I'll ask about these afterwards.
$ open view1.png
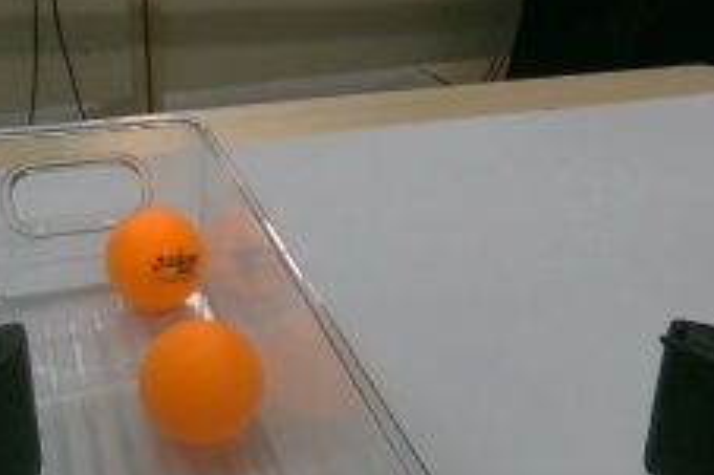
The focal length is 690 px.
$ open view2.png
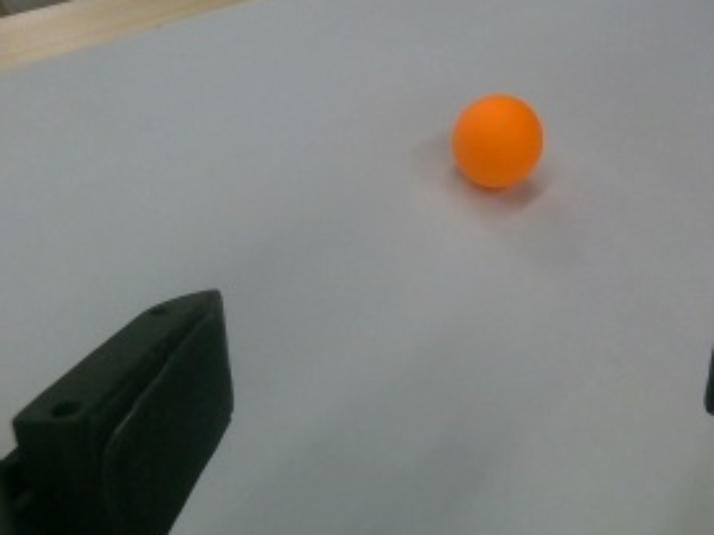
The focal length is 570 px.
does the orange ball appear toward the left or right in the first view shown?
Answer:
Left
